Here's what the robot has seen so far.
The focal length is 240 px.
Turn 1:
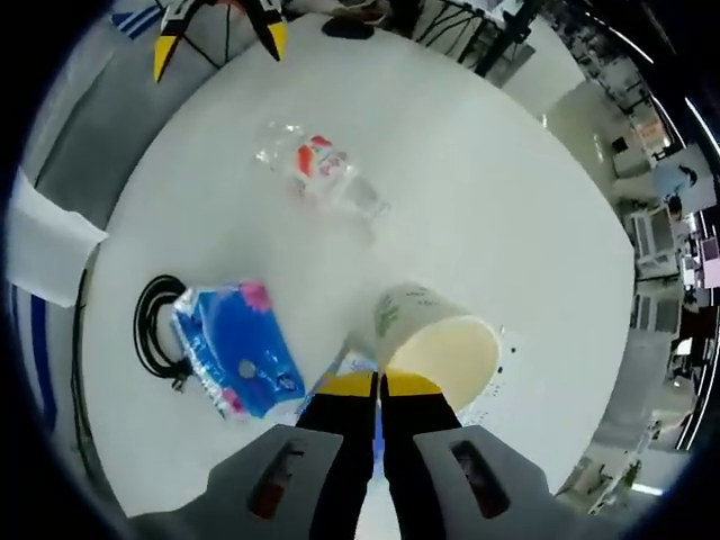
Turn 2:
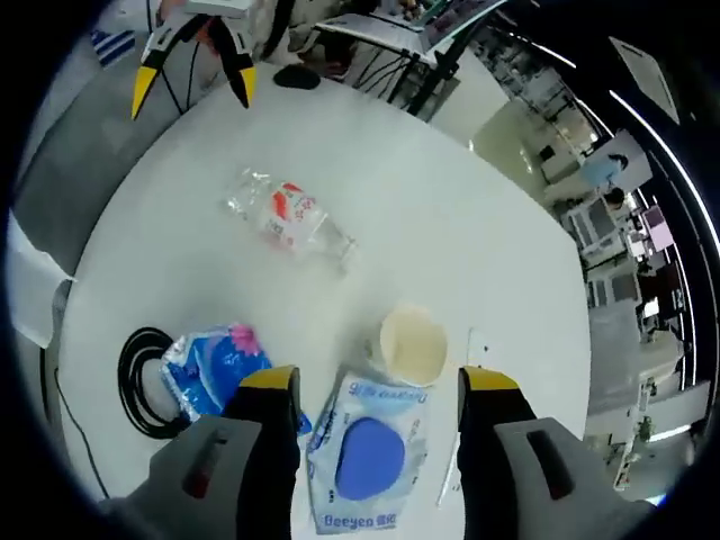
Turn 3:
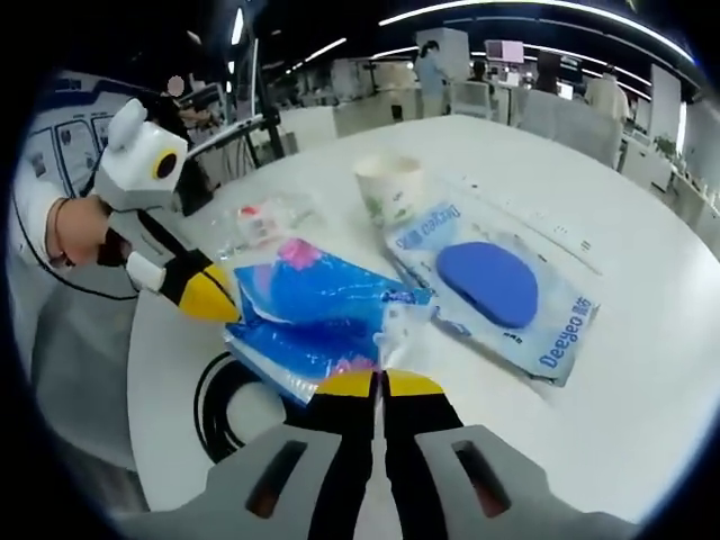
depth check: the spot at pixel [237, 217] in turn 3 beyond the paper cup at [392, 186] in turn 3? Yes.
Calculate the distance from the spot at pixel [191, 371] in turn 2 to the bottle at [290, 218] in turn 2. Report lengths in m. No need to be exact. 0.18
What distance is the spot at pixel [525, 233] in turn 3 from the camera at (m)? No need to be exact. 0.25
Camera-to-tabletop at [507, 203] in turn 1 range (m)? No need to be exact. 0.30
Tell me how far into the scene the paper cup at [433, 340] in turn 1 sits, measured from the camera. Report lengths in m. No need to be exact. 0.10
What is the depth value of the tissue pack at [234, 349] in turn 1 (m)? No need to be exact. 0.19
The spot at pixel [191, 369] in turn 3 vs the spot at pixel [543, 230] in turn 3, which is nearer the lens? spot at pixel [191, 369] in turn 3
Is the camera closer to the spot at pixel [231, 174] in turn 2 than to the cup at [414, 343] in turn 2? No.
